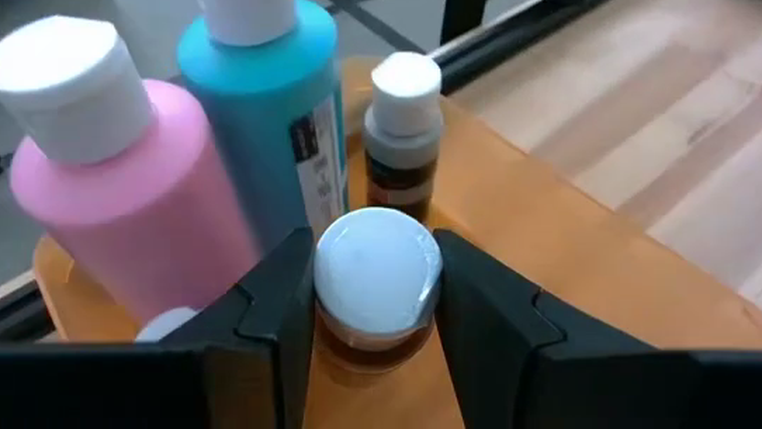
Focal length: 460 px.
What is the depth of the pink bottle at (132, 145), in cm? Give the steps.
Actual size ≈ 4.6 cm
Edges: (49, 232), (186, 91)
Size in pixels = √((186 − 49)² + (232 − 91)²) = 197 px
Distance from the camera = focal length × actual size ÷ size in pixels = 460 × 4.6 ÷ 197 = 10.7 cm
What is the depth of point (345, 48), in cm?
177.2
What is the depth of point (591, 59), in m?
0.32
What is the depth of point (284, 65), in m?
0.12
